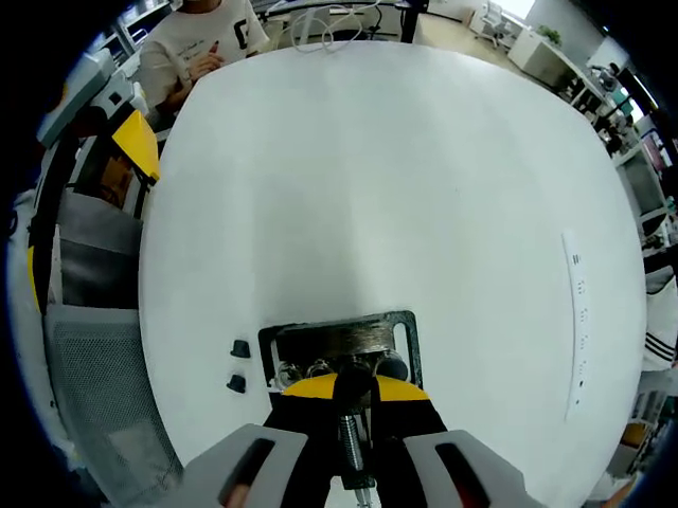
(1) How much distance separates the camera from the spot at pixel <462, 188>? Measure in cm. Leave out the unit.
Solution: 21.5
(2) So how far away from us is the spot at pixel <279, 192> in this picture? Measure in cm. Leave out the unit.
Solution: 21.0
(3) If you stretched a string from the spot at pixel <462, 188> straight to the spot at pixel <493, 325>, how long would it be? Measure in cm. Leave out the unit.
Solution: 15.0
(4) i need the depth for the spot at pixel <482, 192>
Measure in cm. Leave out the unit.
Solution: 21.6
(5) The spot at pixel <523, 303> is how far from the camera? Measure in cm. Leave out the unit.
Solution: 19.6
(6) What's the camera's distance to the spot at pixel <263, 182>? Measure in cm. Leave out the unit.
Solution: 21.2
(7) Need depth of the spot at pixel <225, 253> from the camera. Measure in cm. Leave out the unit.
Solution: 19.9
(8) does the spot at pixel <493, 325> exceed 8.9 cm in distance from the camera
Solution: Yes.
